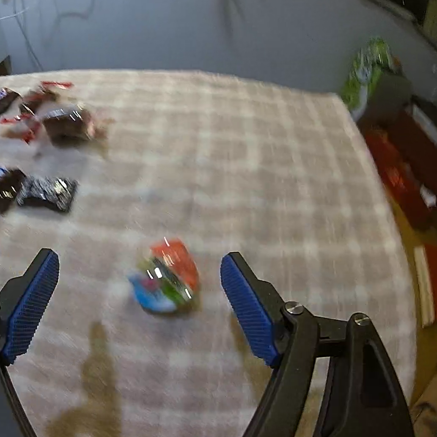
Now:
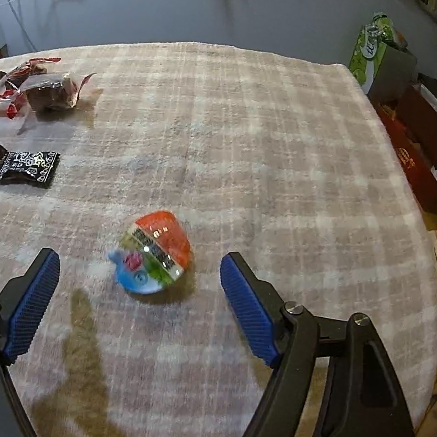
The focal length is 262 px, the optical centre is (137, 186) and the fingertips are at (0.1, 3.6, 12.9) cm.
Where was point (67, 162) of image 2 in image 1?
[83, 190]
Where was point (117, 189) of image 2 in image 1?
[131, 217]
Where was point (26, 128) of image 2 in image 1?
[42, 153]
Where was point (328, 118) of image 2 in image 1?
[321, 152]
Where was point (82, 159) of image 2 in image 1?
[98, 188]
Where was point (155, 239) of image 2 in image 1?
[166, 262]
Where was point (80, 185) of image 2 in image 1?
[97, 212]
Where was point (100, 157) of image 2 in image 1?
[114, 186]
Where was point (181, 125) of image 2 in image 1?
[188, 158]
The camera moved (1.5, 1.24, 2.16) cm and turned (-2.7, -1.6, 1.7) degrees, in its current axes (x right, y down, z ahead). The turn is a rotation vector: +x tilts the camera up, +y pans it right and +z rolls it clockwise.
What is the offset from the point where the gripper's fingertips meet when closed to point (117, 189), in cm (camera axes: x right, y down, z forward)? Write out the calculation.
Same point in image 1: (131, 217)
Lens distortion: small
Corrected for the turn = (131, 217) rotated by (2.7, 1.6, -1.7) degrees = (139, 205)
Disparity in x = 139 - 117 = 22 px
Pixels from centre = 139 - 137 = 2 px
Depth = (focal length * move right - pixels from centre * move ahead) / disparity = (262 * 1.5 - 2 * 2.16) / 22 = (393 - 4.32) / 22 = 388.68 / 22 = 17.7 cm
Right of the camera = (x - centre x) * depth / focal length = (117 - 137) * 17.7 / 262 = -1.4 cm
Down from the camera = (y - centre y) * depth / focal length = (189 - 186) * 17.7 / 262 = 0.2 cm
Offset = (right, down, depth) - fingertips = (-1.4, 0.2, 17.7) - (0.1, 3.6, 12.9) = (-1.5, -3.4, 4.8) cm
Between the fingers? no
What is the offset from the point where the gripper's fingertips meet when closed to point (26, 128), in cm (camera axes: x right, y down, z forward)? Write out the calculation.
Same point in image 1: (42, 153)
Lens distortion: too large to triangulate
Estimated depth: about 22.1 cm
Right of the camera: about -10.2 cm
Down from the camera: about -5.3 cm
Offset = (right, down, depth) - fingertips = (-10.2, -5.3, 22.1) - (0.1, 3.6, 12.9) = (-10.3, -8.9, 9.2) cm
Between the fingers? no
